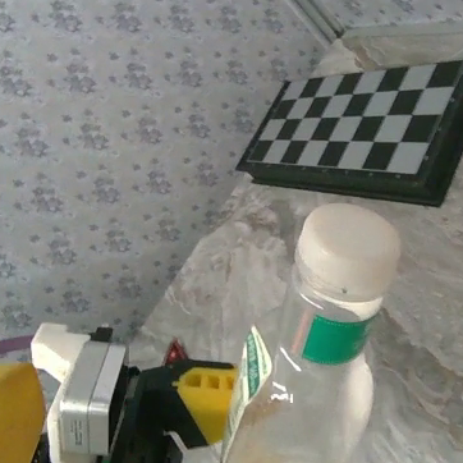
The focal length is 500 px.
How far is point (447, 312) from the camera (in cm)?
47.8
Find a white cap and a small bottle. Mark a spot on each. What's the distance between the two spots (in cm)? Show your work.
White cap: pixel (349, 244), depth ≈ 18.7 cm
Small bottle: pixel (303, 389), depth ≈ 21.8 cm
Difference across the image ≈ 6.8 cm
Depth difference = 21.8 − 18.7 = 3.1 cm
Total distance = √(difference across the image² + depth difference²) = √(6.8² + 3.1²) = 7.5 cm
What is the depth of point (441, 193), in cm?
54.9
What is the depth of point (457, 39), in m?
0.682
